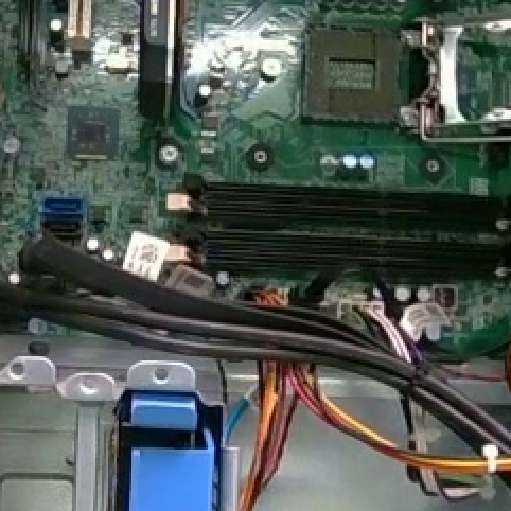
how wide the little square chip at 350,64 is (mm)? -> 39mm
